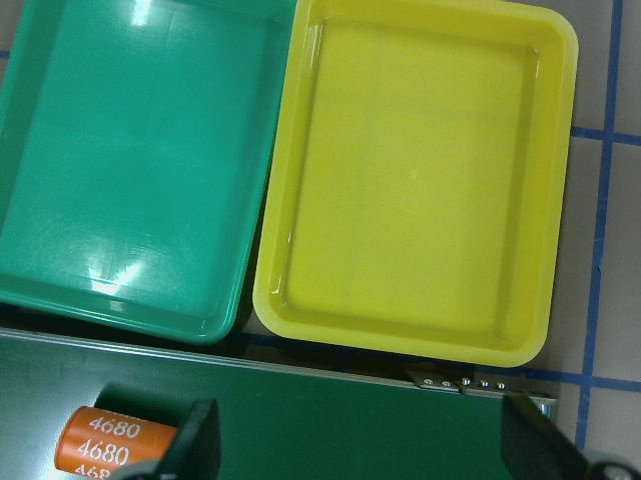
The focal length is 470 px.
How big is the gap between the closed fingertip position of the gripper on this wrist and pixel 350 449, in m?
0.230

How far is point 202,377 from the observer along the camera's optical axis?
366mm

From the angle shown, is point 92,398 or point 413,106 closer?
point 92,398

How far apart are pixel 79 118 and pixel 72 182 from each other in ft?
0.202

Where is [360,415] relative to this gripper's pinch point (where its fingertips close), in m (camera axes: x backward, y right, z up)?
(-0.205, 0.018, -0.080)

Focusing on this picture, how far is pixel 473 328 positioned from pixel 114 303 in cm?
33.3

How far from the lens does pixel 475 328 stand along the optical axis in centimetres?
43.9

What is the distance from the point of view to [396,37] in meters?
0.454

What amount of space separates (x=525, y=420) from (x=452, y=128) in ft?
1.200

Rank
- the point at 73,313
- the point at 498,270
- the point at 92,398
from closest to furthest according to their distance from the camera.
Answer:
the point at 92,398 → the point at 73,313 → the point at 498,270

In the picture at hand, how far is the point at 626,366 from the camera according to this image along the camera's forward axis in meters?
0.443

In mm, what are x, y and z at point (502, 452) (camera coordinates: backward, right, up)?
(-145, 56, -66)

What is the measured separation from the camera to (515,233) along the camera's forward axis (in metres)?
0.443

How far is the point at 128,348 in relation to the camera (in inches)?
14.47

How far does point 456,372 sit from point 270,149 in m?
0.267

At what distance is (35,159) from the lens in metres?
0.436

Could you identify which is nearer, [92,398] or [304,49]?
[92,398]

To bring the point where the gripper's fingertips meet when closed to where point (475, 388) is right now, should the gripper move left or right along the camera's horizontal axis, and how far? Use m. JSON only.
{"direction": "right", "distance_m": 0.110}

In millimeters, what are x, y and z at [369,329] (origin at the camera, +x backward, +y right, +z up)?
(-417, 42, -80)

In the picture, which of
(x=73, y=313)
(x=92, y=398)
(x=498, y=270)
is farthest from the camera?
(x=498, y=270)

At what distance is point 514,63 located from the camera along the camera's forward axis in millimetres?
456

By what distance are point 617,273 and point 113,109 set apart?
0.508 metres

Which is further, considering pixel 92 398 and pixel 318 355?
pixel 318 355

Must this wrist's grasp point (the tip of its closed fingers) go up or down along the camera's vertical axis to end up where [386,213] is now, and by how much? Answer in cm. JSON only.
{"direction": "up", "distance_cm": 8.3}

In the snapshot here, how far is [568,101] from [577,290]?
0.584 feet

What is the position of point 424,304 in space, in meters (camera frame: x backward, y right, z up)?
(-0.439, 0.096, -0.061)

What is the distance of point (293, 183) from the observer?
1.422 ft
